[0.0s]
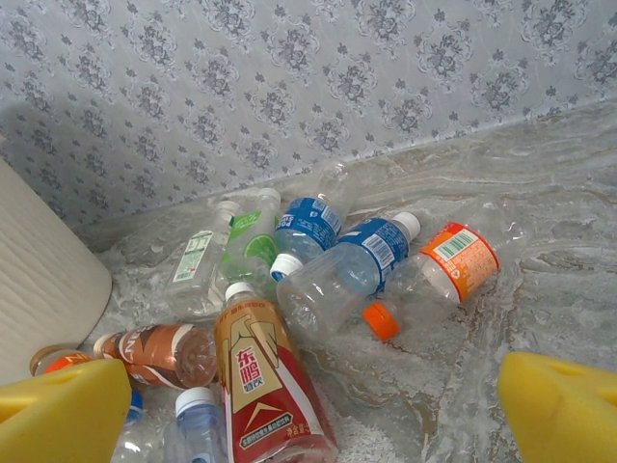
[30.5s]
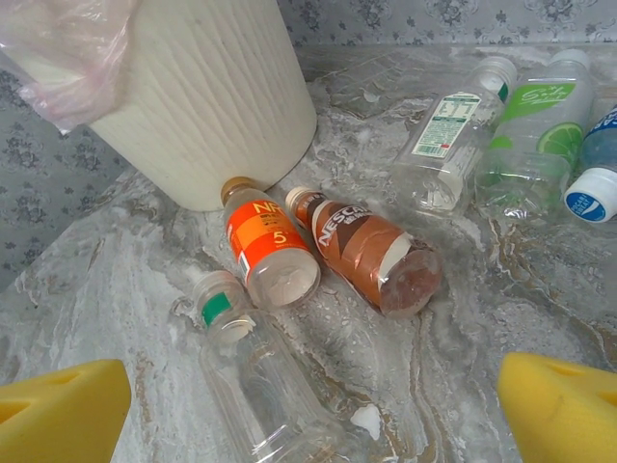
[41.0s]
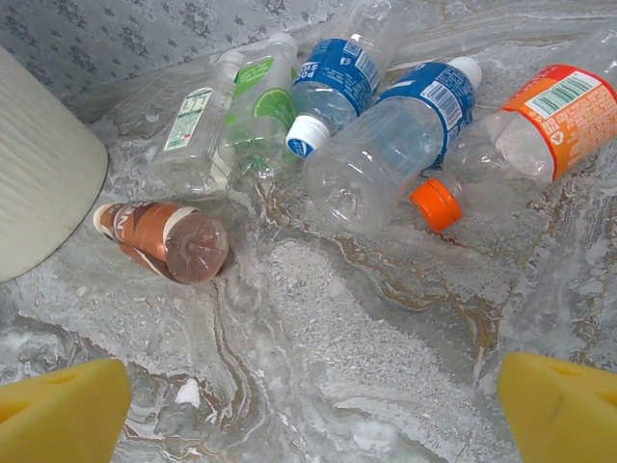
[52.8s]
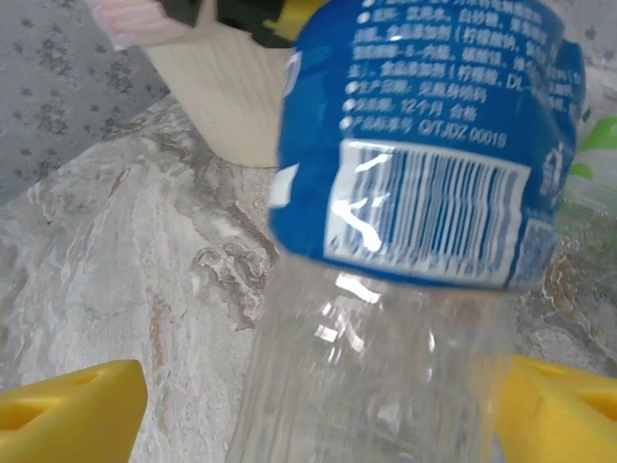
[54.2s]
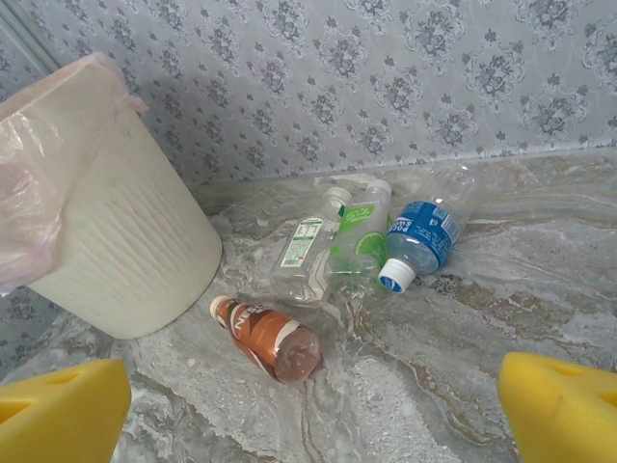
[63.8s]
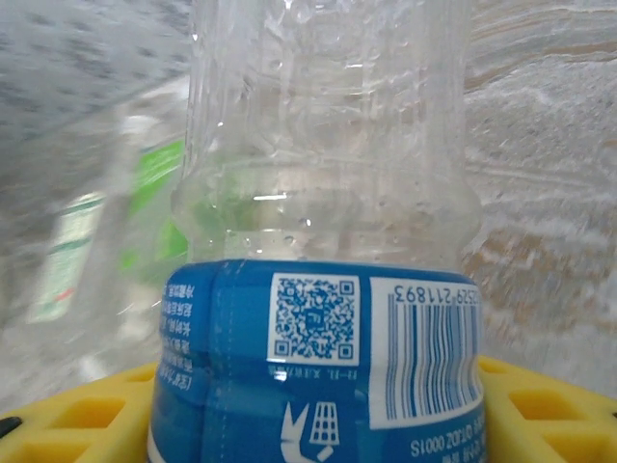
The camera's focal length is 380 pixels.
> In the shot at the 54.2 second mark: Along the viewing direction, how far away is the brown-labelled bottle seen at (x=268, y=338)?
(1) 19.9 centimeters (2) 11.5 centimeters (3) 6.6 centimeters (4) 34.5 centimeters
(4) 34.5 centimeters
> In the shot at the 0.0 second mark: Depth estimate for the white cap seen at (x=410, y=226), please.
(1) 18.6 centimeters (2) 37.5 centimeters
(2) 37.5 centimeters
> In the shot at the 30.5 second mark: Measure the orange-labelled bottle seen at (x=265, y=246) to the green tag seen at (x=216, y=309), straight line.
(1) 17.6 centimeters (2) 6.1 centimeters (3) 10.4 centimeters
(2) 6.1 centimeters
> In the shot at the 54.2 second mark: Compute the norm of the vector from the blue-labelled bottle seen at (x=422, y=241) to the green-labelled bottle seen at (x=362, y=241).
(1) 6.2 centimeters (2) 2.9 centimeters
(1) 6.2 centimeters
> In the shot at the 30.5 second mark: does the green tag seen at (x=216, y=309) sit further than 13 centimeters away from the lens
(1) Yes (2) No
(1) Yes
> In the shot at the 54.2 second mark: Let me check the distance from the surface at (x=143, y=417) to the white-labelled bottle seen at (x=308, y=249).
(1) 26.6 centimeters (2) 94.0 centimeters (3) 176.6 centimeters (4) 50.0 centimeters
(1) 26.6 centimeters
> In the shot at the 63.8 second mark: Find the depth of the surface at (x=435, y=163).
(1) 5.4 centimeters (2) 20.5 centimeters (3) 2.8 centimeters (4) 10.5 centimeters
(2) 20.5 centimeters
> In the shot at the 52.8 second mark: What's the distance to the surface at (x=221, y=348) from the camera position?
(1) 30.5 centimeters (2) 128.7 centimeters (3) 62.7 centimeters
(1) 30.5 centimeters
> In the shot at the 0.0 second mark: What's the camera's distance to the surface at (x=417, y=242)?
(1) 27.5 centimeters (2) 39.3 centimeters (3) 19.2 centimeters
(2) 39.3 centimeters
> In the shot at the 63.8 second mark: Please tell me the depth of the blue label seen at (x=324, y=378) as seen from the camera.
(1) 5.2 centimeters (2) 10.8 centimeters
(1) 5.2 centimeters
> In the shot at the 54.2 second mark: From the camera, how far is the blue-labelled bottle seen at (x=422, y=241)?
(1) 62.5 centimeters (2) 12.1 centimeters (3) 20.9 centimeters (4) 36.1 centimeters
(4) 36.1 centimeters
